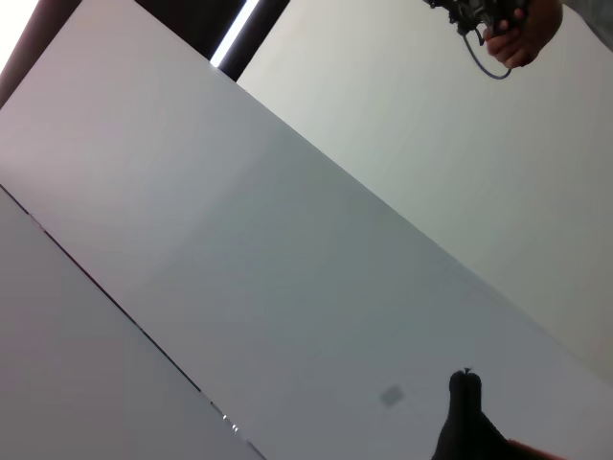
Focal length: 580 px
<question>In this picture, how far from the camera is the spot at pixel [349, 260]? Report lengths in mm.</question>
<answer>929 millimetres</answer>
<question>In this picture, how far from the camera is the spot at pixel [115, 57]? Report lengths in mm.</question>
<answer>1132 millimetres</answer>
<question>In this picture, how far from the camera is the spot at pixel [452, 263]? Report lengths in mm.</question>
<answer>891 millimetres</answer>
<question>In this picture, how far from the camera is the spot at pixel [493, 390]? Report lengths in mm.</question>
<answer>834 millimetres</answer>
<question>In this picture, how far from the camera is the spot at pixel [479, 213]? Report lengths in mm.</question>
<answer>1448 millimetres</answer>
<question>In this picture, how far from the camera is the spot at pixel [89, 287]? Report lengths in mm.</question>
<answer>996 millimetres</answer>
